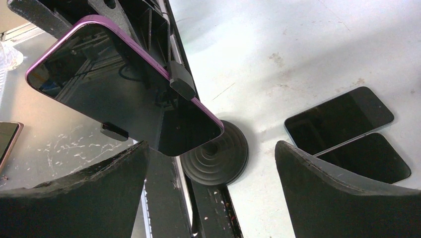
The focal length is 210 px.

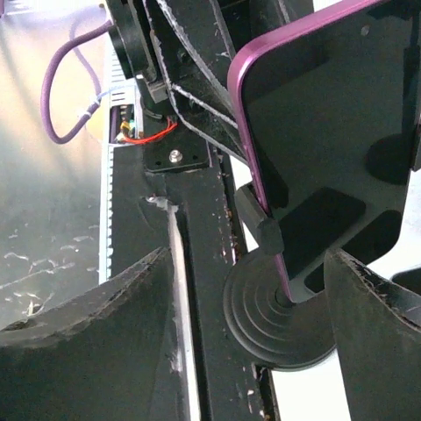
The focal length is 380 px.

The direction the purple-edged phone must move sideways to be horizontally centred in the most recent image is left.
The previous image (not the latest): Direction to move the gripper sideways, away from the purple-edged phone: right.
